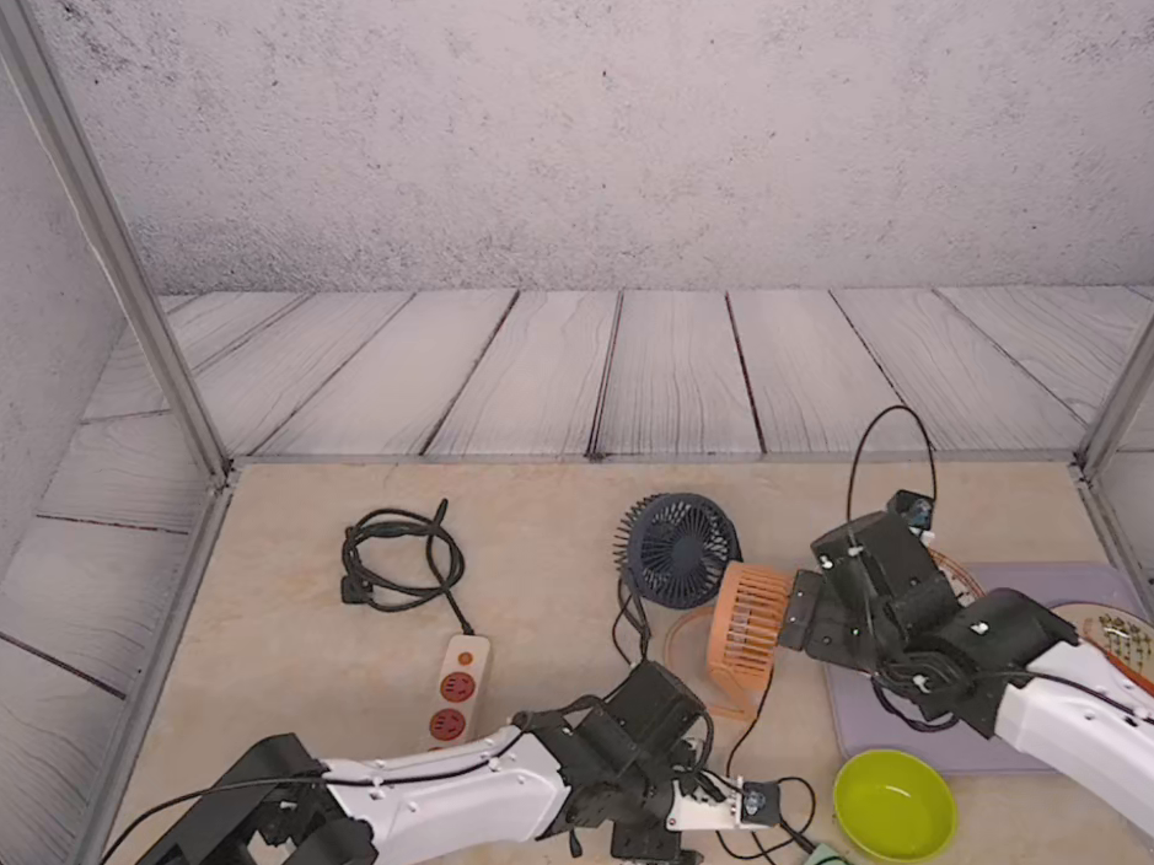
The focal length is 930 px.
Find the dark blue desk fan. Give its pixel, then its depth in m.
(674, 549), 1.019 m
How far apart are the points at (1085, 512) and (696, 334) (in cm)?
54.8
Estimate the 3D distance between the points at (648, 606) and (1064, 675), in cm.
53.4
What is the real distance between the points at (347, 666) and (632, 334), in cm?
51.2
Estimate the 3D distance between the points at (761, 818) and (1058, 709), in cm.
29.2
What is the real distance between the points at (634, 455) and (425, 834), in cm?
80.7
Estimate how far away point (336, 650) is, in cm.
105.2
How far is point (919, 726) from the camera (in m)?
0.64
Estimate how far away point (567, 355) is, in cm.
114.6
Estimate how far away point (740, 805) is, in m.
0.74
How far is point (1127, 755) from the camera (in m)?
0.49
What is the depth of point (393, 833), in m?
0.49
